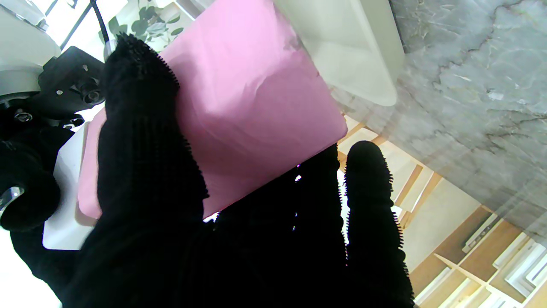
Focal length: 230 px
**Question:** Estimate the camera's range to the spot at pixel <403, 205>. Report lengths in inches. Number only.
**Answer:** 15.9

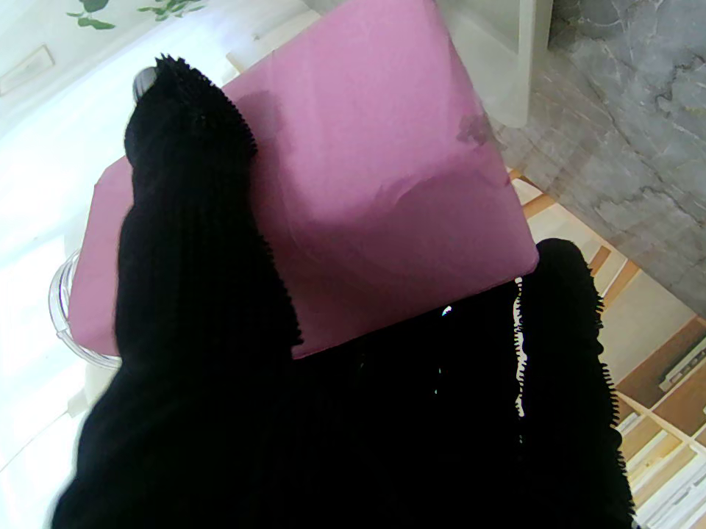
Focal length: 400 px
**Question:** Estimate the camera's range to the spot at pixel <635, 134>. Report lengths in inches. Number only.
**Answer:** 9.8

